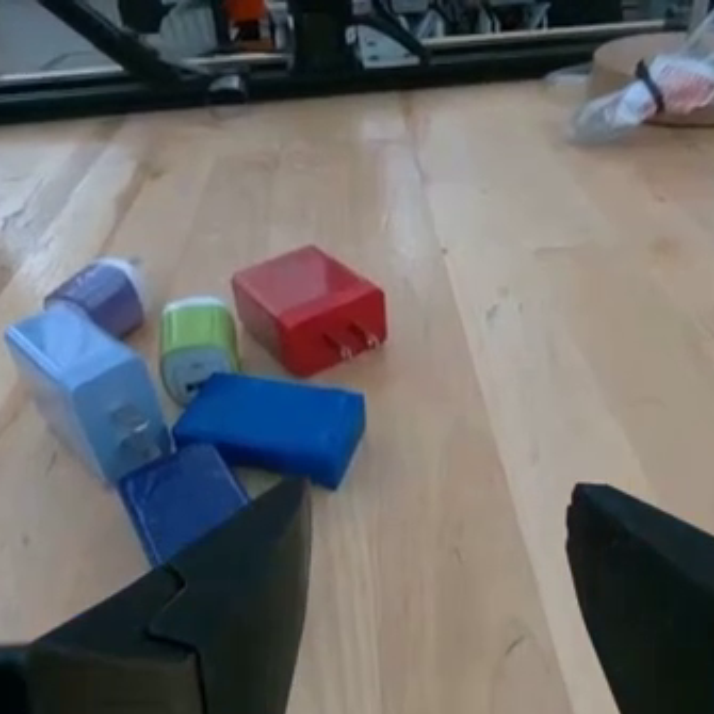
If image x increased to the left instead, would the x of the light blue block at [86, 391] minus the x of the red cube at [310, 305] be positive or negative?
A. negative
B. positive
Answer:
B
In the camera's image, would moving the light blue block at [86, 391] straight to the right head it toward the red cube at [310, 305]?
A. yes
B. no
Answer:
A
